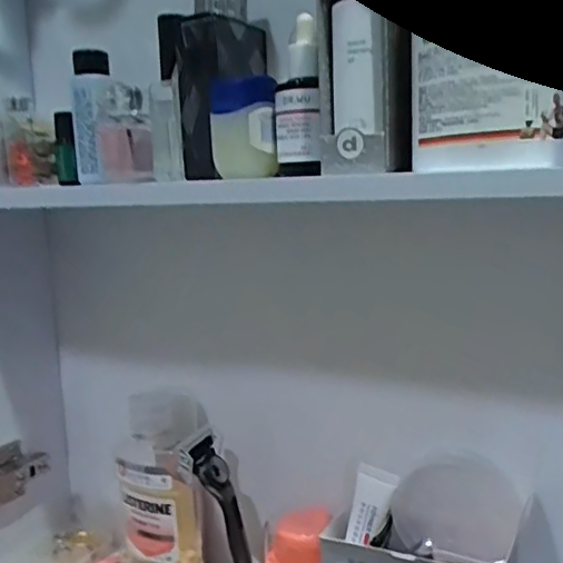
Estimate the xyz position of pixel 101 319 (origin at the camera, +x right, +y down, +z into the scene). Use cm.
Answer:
(-18.7, 4.0, 65.9)

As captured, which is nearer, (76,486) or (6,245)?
(6,245)

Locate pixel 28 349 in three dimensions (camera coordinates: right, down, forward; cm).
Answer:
(-23.3, 6.3, 58.5)

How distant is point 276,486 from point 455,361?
0.22 meters

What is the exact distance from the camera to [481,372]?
625 mm

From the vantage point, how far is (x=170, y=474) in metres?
0.49

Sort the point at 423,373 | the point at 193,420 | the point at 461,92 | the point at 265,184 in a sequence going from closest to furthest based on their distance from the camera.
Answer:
the point at 461,92
the point at 265,184
the point at 193,420
the point at 423,373

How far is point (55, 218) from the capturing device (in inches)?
22.94

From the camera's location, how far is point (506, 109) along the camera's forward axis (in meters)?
0.31

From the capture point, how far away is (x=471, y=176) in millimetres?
323

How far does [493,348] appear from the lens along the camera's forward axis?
626 millimetres

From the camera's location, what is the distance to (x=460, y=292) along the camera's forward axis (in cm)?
62.4

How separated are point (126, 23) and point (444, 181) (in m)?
0.31

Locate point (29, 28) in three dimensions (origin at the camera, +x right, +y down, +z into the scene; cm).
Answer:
(-22.0, -22.1, 55.8)

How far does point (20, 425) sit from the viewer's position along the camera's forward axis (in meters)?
0.58

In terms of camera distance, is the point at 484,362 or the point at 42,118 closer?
the point at 42,118

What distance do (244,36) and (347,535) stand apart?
1.138 feet

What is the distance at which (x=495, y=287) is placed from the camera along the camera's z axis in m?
0.62

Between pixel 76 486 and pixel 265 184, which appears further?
pixel 76 486

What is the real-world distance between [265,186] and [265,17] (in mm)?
161

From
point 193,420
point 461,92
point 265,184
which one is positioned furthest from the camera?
point 193,420

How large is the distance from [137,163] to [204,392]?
205mm

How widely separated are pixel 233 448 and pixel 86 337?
0.691ft
